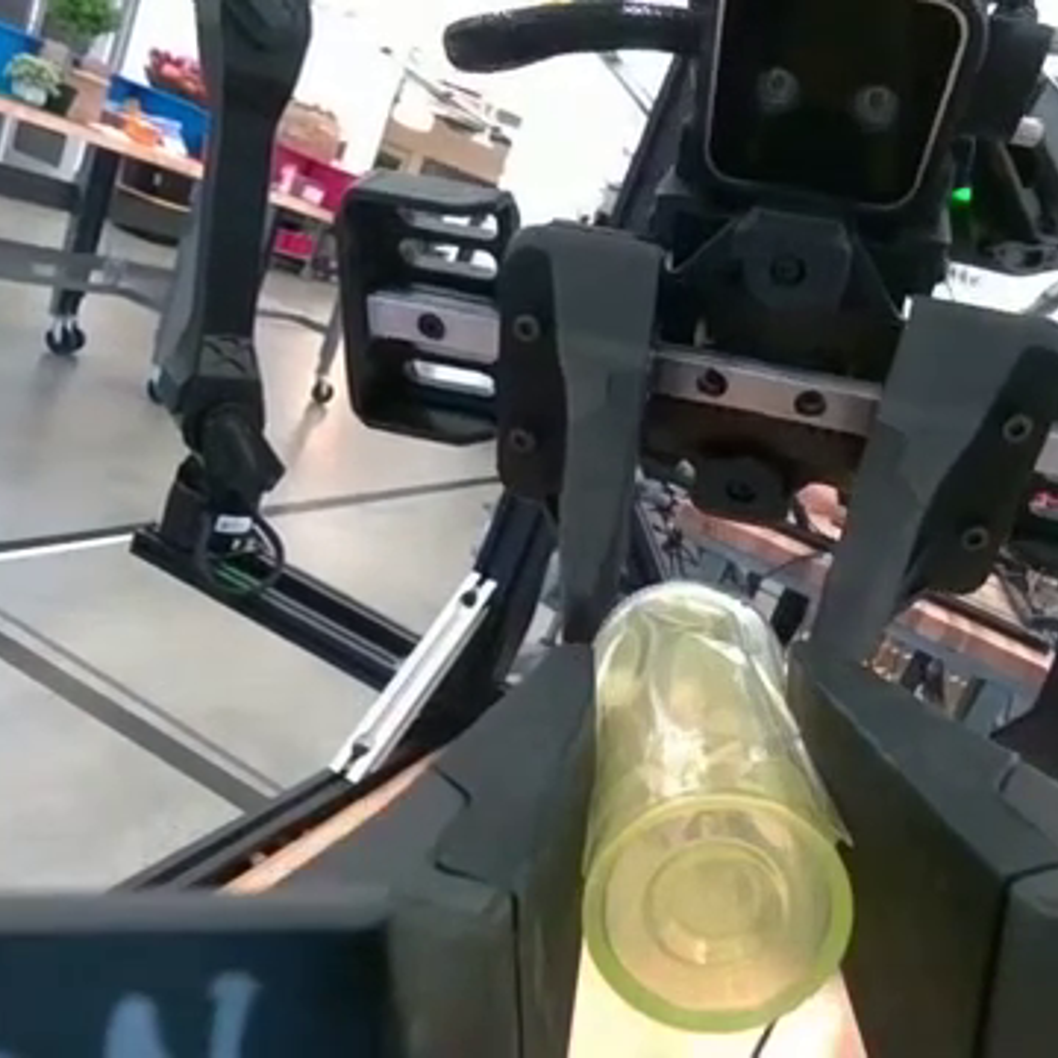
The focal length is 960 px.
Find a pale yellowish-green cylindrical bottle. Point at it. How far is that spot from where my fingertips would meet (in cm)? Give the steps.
Where the fingertips would meet: pixel (712, 691), depth: about 10.9 cm
Pale yellowish-green cylindrical bottle: pixel (718, 886), depth: about 8.0 cm
Ahead = object depth - fingertip depth = 8.0 - 10.9 = -2.9 cm
Right of the fingertips: about -0.2 cm
Down from the fingertips: about 1.2 cm
Straight-line distance = sqrt(ahead^2 + right^2 + down^2) = sqrt((-2.9)^2 + (-0.2)^2 + 1.2^2) = 3.1 cm
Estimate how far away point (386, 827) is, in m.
0.07
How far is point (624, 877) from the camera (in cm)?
7.9
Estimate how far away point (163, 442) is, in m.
3.58
